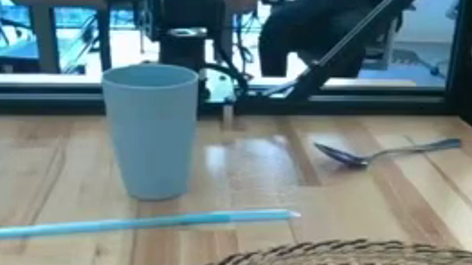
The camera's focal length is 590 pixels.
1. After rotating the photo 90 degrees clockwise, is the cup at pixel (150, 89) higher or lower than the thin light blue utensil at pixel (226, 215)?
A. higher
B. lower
A
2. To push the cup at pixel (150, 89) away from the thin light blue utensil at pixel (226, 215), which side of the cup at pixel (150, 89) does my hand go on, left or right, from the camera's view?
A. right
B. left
A
